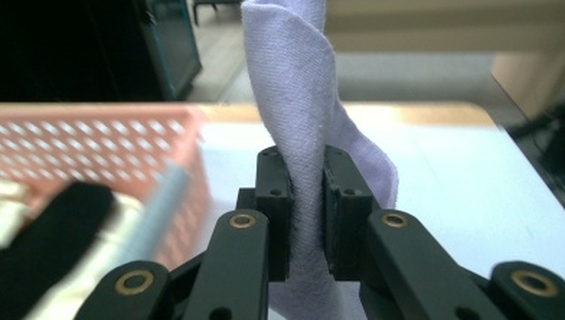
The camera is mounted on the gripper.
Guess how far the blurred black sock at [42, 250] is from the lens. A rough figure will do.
I'd say 9 in.
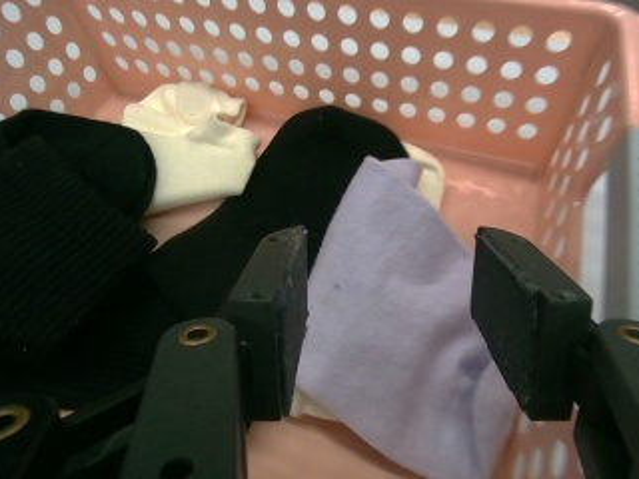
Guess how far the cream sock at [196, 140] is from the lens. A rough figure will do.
I'd say 9 in.
